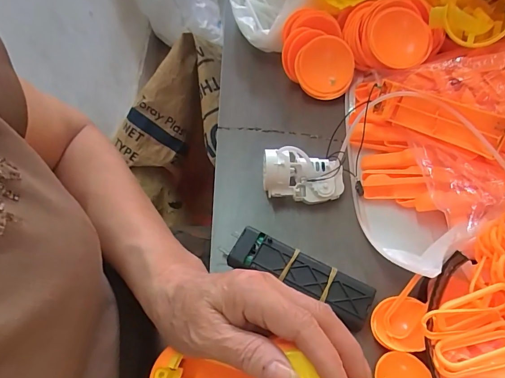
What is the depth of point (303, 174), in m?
0.291
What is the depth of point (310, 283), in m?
0.260
